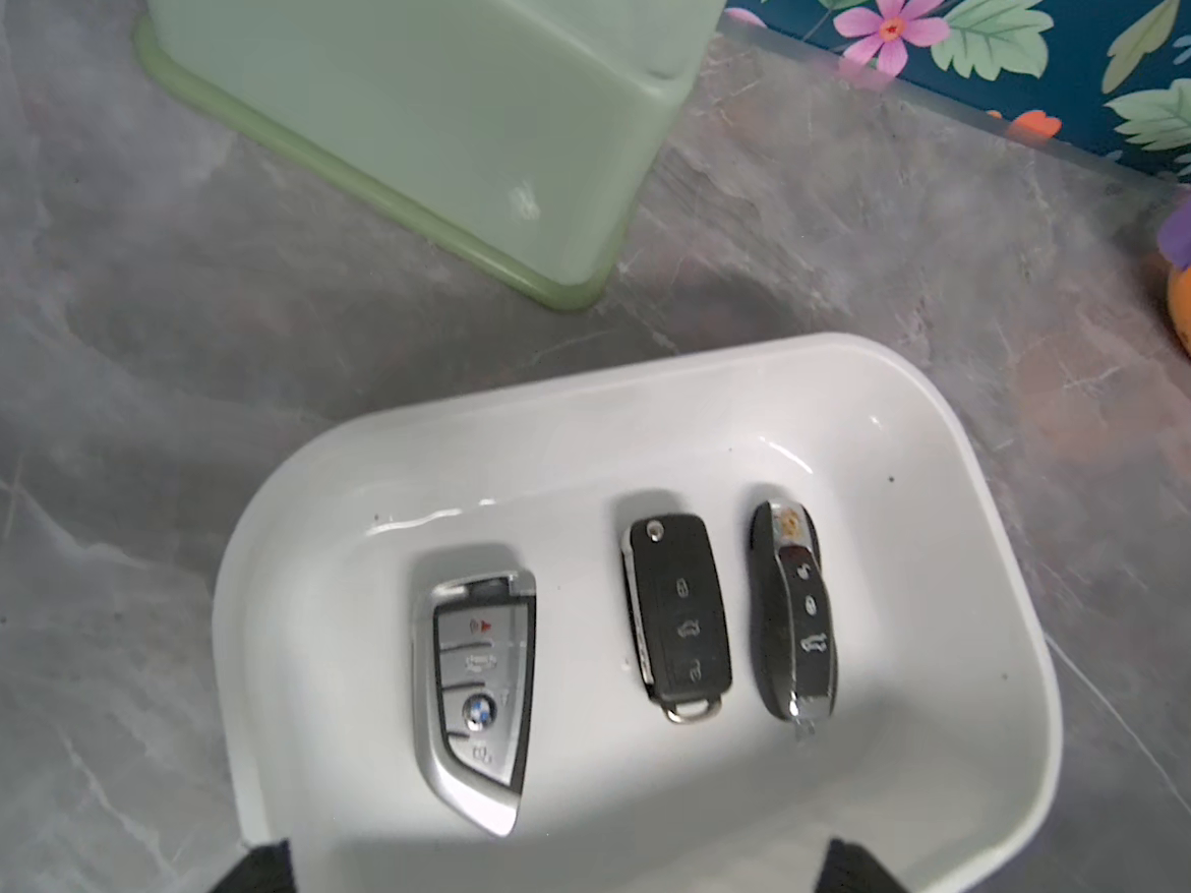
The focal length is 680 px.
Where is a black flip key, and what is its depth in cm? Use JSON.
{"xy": [679, 613], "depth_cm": 23.8}
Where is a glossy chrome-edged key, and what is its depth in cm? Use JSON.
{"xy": [794, 607], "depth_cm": 25.0}
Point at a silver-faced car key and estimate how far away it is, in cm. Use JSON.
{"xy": [476, 696], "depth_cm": 21.5}
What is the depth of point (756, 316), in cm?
30.7
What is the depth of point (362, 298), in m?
0.252
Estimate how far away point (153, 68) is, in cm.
24.4
